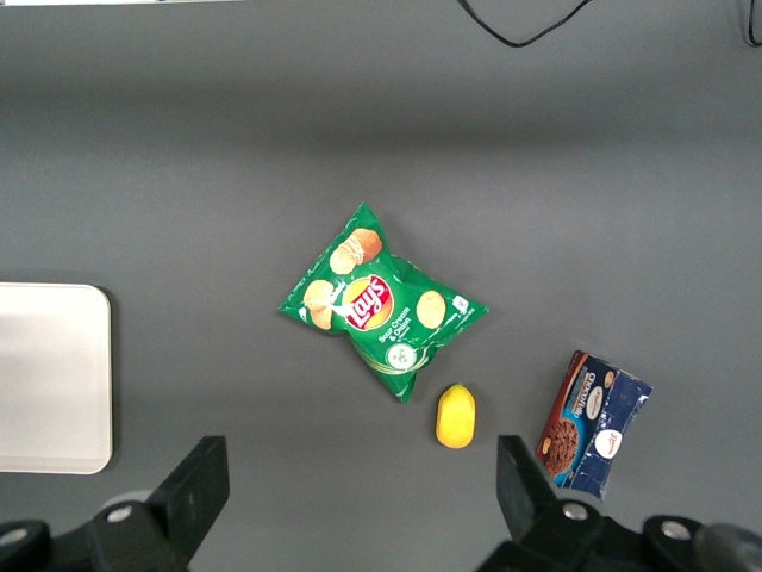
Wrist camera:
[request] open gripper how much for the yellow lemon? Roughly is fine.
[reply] 4cm
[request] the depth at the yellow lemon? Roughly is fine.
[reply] 57cm
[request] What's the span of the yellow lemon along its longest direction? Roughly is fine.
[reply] 8cm
